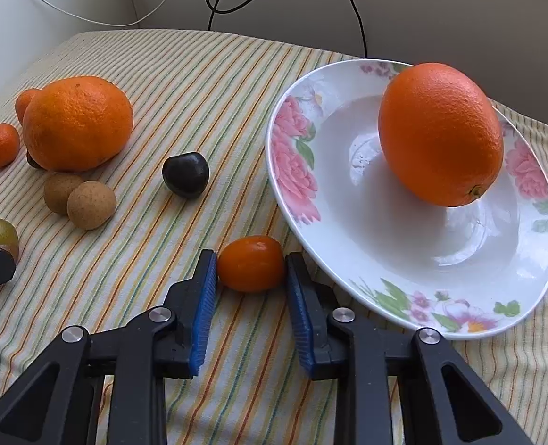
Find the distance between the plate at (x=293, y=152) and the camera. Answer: 13.3 cm
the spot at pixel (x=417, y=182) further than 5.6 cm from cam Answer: Yes
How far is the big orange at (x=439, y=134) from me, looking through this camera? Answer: 10.3 cm
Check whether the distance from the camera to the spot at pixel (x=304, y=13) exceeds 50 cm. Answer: No
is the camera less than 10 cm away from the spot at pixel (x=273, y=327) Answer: No
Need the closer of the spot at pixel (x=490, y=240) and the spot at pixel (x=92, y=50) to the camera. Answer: The spot at pixel (x=490, y=240)
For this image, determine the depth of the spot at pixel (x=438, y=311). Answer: 9.5 cm
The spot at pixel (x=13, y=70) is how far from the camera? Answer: 22.8 cm
